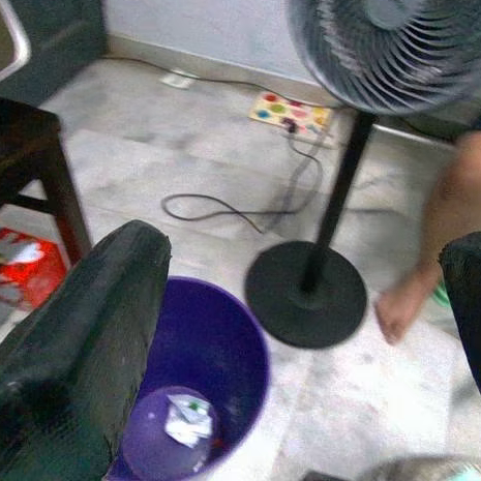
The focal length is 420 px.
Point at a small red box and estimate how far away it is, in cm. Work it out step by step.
Pixel: (18, 266)
Opposite edges: (0, 298), (31, 236)
Size in pixels = √((31 − 0)² + (298 − 236)²) = 69 px
Real size ≈ 13.5 cm
Distance from the camera = focal length × real size / size in pixels = 420 × 13.5 / 69 = 82.2 cm
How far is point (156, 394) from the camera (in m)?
0.788
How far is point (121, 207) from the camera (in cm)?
109.5
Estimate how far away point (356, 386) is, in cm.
87.0
